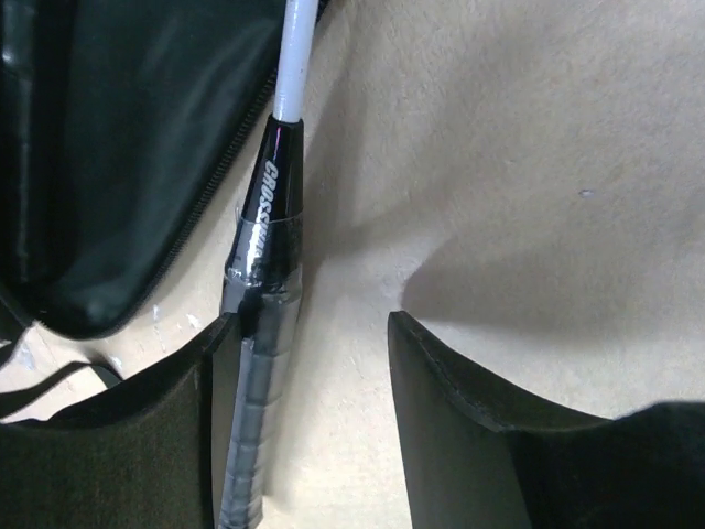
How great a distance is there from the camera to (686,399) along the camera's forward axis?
137 mm

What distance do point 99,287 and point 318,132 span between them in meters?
0.126

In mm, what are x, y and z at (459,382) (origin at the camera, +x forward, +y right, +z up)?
(90, 20, -22)

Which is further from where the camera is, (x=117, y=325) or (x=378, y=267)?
(x=117, y=325)

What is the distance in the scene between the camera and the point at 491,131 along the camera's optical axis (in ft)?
0.401

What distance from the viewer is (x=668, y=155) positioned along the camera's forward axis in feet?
0.363

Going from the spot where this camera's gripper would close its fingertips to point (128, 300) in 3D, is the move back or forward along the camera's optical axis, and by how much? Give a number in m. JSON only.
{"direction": "forward", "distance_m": 0.044}

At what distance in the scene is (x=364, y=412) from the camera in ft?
0.603

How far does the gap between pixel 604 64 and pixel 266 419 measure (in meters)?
0.148

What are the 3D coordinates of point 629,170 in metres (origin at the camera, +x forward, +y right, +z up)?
(0.115, 0.064, 0.022)

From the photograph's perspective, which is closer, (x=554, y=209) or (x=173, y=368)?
(x=173, y=368)

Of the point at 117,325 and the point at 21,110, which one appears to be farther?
the point at 117,325

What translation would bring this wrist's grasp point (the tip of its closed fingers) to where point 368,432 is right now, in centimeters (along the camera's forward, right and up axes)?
(3.9, 1.8, -4.9)

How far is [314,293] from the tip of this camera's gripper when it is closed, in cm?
2.0

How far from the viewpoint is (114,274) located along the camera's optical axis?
192 mm

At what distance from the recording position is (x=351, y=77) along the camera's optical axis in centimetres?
12.9

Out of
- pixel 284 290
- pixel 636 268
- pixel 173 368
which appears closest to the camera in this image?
pixel 173 368

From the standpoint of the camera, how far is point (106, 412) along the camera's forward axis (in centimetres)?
6.9

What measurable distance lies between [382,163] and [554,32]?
51 mm

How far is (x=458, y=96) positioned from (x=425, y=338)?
61 millimetres

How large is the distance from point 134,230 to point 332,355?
0.088m

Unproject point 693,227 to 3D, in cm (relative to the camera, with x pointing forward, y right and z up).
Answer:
(11.5, 7.9, 0.8)

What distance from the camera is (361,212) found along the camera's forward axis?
14.6 centimetres

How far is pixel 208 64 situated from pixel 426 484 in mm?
123

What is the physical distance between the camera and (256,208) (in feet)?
0.425

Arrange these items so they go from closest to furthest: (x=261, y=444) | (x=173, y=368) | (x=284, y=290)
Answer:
(x=173, y=368), (x=284, y=290), (x=261, y=444)

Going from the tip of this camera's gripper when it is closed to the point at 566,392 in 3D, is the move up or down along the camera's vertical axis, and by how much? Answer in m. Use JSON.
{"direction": "down", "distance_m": 0.021}
